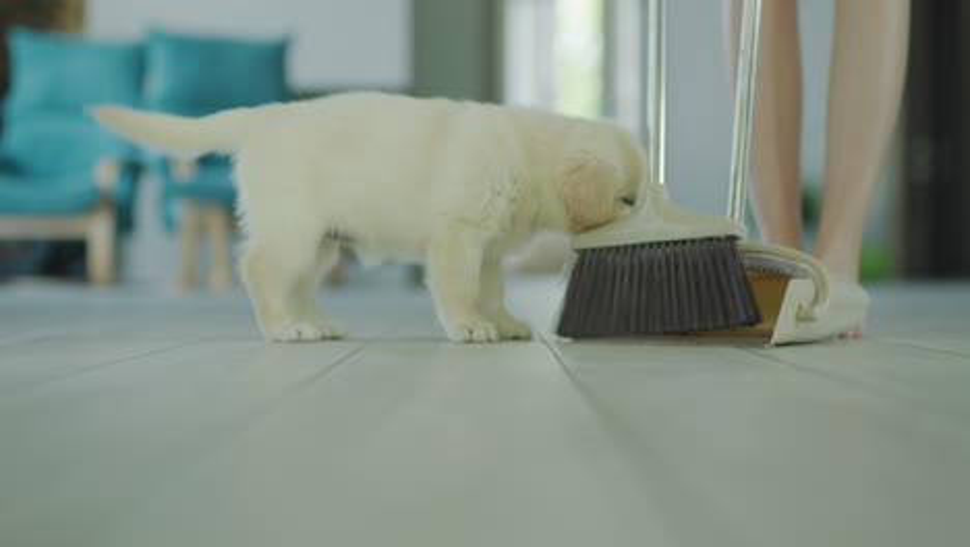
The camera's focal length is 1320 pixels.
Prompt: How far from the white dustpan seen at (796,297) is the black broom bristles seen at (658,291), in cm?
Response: ~16.6 cm.

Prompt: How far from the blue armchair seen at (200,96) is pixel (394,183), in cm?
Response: ~267.1 cm.

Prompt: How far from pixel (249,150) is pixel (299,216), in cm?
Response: ~11.0 cm.

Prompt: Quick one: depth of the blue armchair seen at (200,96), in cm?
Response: ~417.7 cm.

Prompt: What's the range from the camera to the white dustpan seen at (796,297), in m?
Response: ~1.589 m.

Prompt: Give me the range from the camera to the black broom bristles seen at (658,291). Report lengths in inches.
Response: ~63.2 in.

